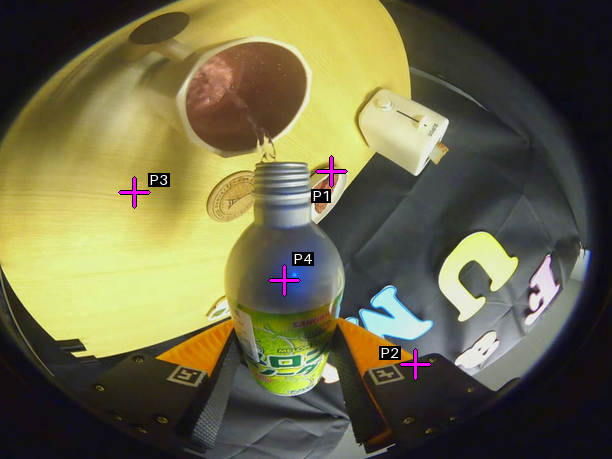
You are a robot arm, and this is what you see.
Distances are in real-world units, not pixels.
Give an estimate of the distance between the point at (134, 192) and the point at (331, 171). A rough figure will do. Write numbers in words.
Thirty-four centimetres.
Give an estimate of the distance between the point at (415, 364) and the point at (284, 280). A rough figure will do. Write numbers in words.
Eight centimetres.
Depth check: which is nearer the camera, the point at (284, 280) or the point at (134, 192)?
The point at (284, 280).
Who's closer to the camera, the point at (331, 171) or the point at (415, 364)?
The point at (415, 364).
